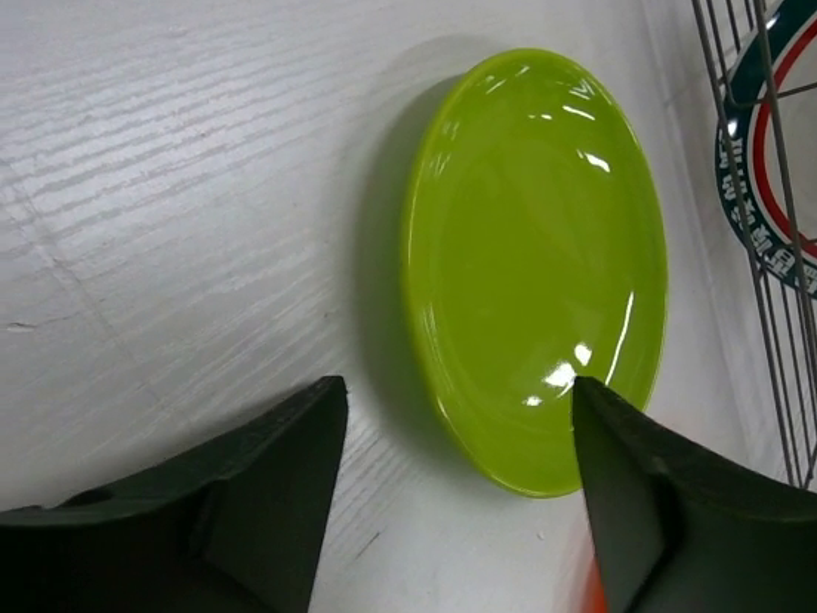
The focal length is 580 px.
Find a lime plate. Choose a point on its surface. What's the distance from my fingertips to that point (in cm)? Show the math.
Where the fingertips would meet: at (455, 388), depth: about 14.9 cm
Lime plate: at (532, 273), depth: about 20.8 cm
Ahead = object depth - fingertip depth = 20.8 - 14.9 = 5.9 cm
Right of the fingertips: about 2.5 cm
Down from the fingertips: about -3.5 cm
Straight-line distance = sqrt(ahead^2 + right^2 + down^2) = sqrt(5.9^2 + 2.5^2 + (-3.5)^2) = 7.3 cm
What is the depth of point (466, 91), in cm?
16.4
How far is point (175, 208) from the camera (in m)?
0.12
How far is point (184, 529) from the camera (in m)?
0.07
